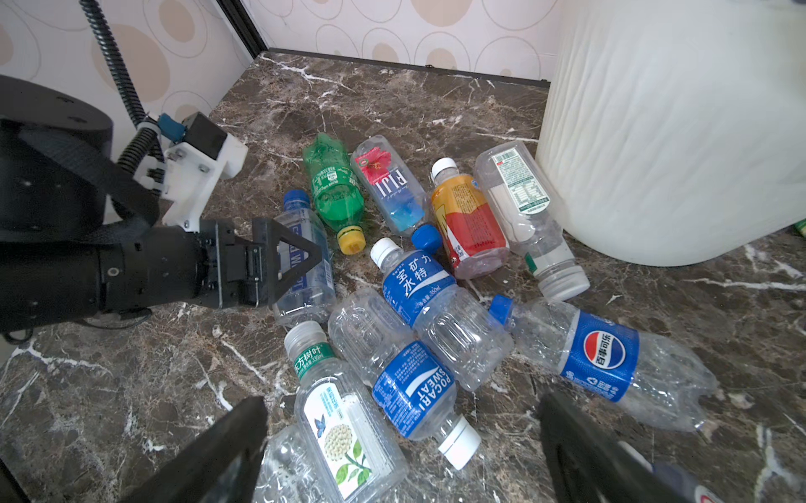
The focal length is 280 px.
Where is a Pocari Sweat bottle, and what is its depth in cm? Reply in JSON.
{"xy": [413, 391], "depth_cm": 22.3}
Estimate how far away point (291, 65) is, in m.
0.556
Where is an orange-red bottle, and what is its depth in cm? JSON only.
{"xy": [469, 227], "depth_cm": 27.6}
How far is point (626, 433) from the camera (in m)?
0.237
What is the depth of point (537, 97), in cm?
40.4
